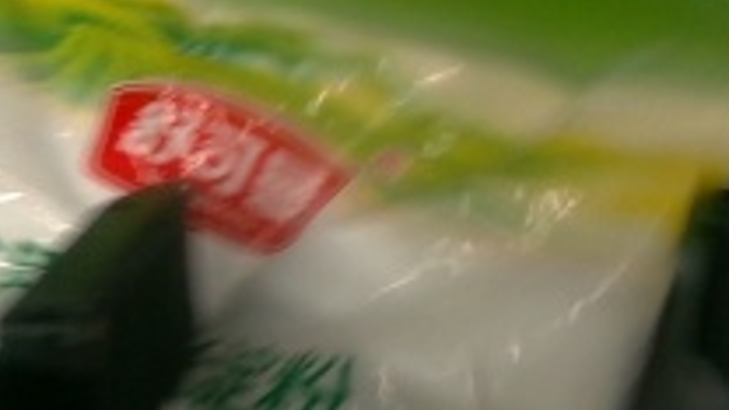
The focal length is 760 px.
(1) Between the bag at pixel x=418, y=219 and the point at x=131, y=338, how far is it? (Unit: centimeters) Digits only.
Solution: 3.6
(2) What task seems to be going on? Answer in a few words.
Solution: Handling a packaged product
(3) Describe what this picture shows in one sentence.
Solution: A blurry close-up shows shiny white, green and yellow plastic packaging with a red label bearing white characters, with dark gripper fingers at the edges of the view.
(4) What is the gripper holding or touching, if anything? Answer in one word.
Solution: Package
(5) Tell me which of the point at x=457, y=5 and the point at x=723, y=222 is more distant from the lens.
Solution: point at x=457, y=5
